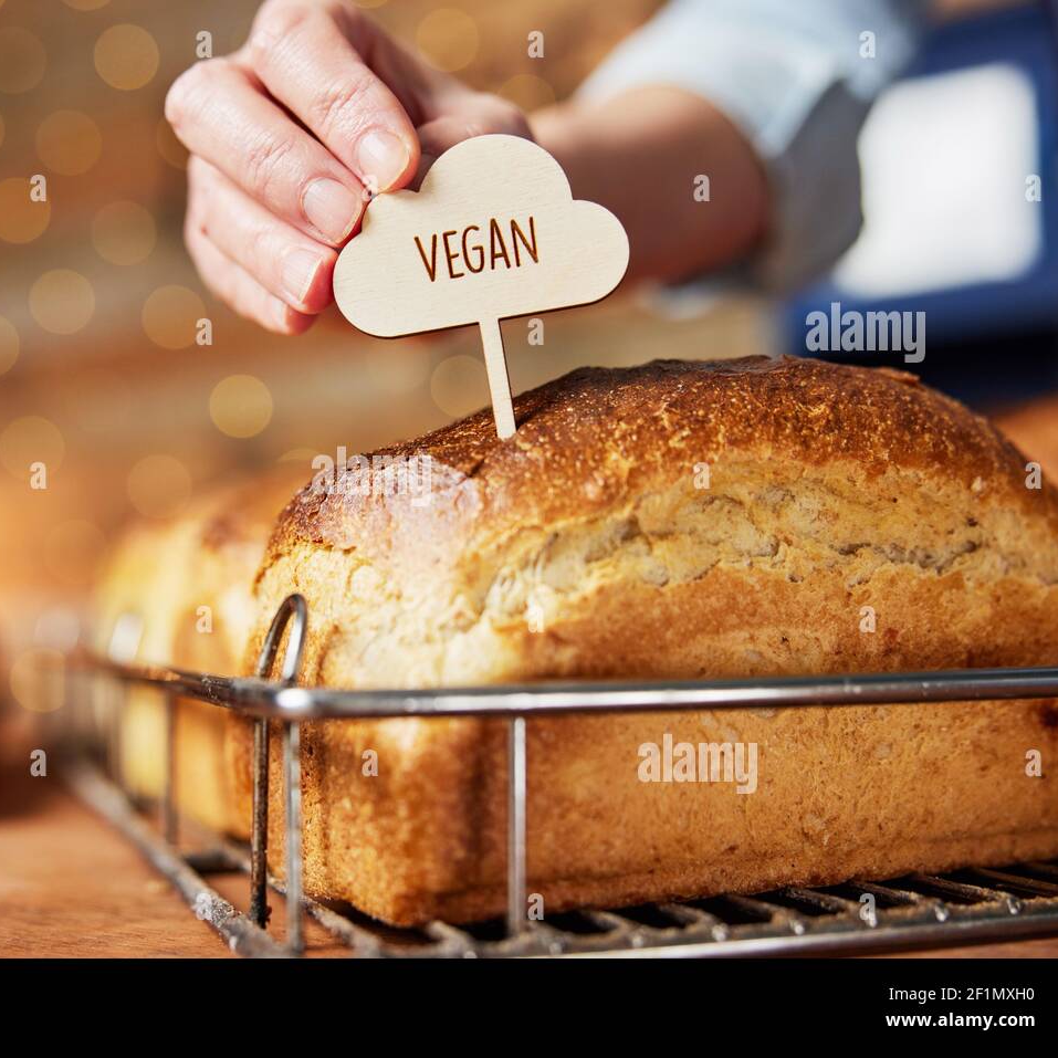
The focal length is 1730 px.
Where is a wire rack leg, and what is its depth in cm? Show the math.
Position in the image: (291, 767)
Edges: (289, 595), (289, 943)
Size in the image = 943 - 595 = 348 px
Physical size: about 7.9 cm
Distance = focal length * physical size / size in the image = 1730 * 7.9 / 348 = 39.3 cm
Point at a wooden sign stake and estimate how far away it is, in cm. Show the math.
Position in the image: (480, 253)
Edges: (333, 291), (615, 216)
Size in the image = sqrt((615 - 333)^2 + (291 - 216)^2) = 292 px
Physical size: about 6.9 cm
Distance = focal length * physical size / size in the image = 1730 * 6.9 / 292 = 40.9 cm
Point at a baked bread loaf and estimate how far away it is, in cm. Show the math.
Position in the image: (189, 631)
Edges: (180, 809), (209, 493)
Size in the image = sqrt((209 - 180)^2 + (809 - 493)^2) = 317 px
Physical size: about 11.0 cm
Distance = focal length * physical size / size in the image = 1730 * 11.0 / 317 = 60.0 cm
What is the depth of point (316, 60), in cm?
44.2
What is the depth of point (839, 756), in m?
0.425
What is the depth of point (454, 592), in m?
0.398
